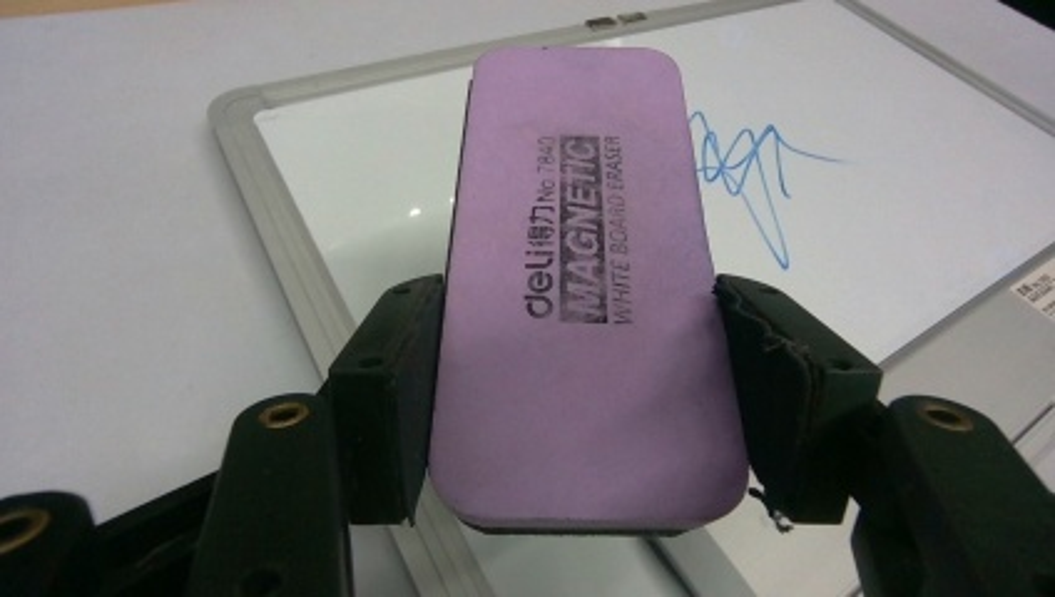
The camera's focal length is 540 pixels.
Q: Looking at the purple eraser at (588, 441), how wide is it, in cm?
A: 4.6
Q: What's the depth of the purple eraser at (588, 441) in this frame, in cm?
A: 8.4
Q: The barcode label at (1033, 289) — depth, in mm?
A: 234
